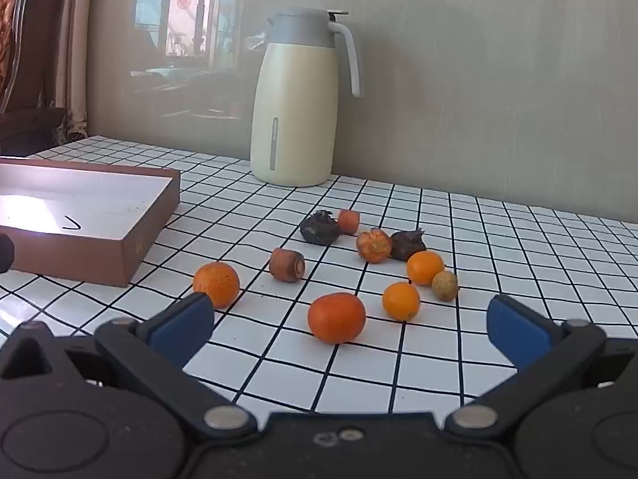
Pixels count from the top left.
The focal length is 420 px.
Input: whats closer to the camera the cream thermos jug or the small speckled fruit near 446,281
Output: The small speckled fruit.
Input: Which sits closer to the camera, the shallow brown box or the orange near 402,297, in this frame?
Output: The orange.
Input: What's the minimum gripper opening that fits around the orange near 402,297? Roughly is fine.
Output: ~3 cm.
